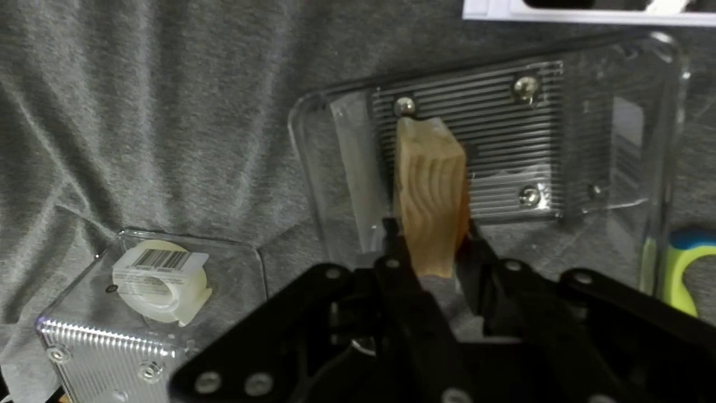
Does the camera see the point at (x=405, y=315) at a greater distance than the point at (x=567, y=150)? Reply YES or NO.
NO

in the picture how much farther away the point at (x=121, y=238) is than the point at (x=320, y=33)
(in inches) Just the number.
3.1

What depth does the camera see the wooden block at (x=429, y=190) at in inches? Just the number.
5.9

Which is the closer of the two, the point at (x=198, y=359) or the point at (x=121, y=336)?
point at (x=198, y=359)

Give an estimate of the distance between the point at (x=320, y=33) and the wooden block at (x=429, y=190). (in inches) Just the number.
3.6

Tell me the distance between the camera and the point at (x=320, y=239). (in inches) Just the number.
9.4

